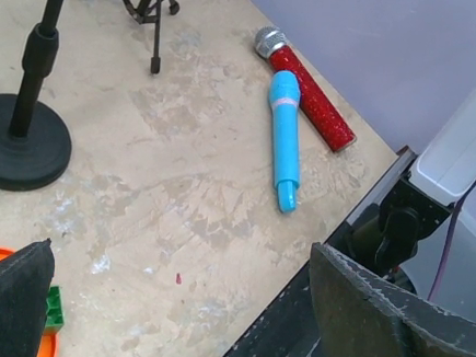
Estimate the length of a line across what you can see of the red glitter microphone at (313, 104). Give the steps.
True size ≈ 22.9 cm
Opposite edges: (260, 29), (344, 147)
Apparent size = √((344 − 260)² + (147 − 29)²) = 145 px
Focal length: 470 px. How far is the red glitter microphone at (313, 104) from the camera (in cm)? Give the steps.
Distance = focal length × true size / apparent size = 470 × 22.9 / 145 = 74.2 cm
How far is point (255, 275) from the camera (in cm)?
52.1
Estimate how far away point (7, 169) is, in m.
0.434
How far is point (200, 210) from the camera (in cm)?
53.5
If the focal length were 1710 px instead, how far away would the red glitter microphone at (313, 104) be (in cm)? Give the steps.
Distance = focal length × true size / apparent size = 1710 × 22.9 / 145 = 270.1 cm
